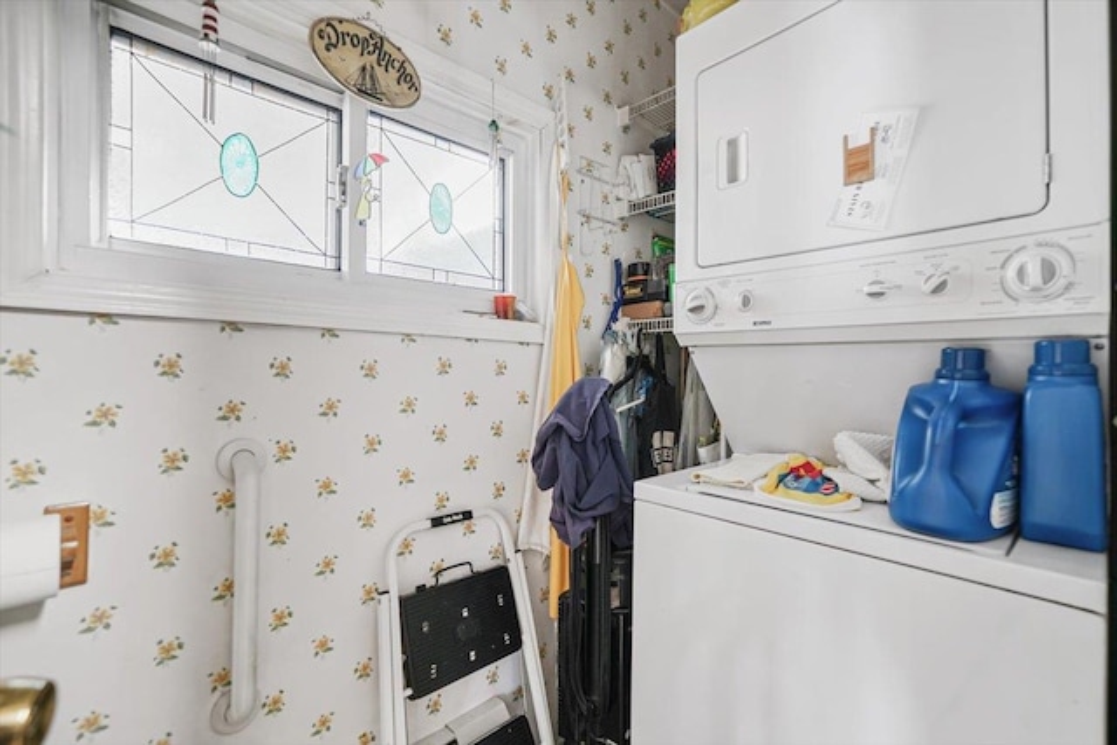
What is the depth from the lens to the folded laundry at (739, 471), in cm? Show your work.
Edge pixels: (691, 478), (789, 455)
True size across the view ≈ 21.3 cm
Size in the image = √((789 − 691)² + (478 − 455)²) = 101 px
Focal length ≈ 490 px
Distance from the camera = focal length × true size / size in the image = 490 × 21.3 / 101 = 103.3 cm
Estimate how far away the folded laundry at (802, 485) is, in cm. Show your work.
Edge pixels: (762, 477), (861, 502)
True size across the view ≈ 19.3 cm
Size in the image = √((861 − 762)² + (502 − 477)²) = 102 px
Distance from the camera = focal length × true size / size in the image = 490 × 19.3 / 102 = 92.7 cm
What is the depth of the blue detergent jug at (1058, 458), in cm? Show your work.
Edge pixels: (1063, 338), (1063, 547)
True size across the view ≈ 29.5 cm
Size in the image = 547 − 338 = 209 px
Distance from the camera = focal length × true size / size in the image = 490 × 29.5 / 209 = 69.2 cm
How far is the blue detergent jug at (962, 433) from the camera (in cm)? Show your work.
Edge pixels: (959, 347), (954, 541)
True size across the view ≈ 28.7 cm
Size in the image = √((959 − 954)² + (541 − 347)²) = 194 px
Distance from the camera = focal length × true size / size in the image = 490 × 28.7 / 194 = 72.5 cm
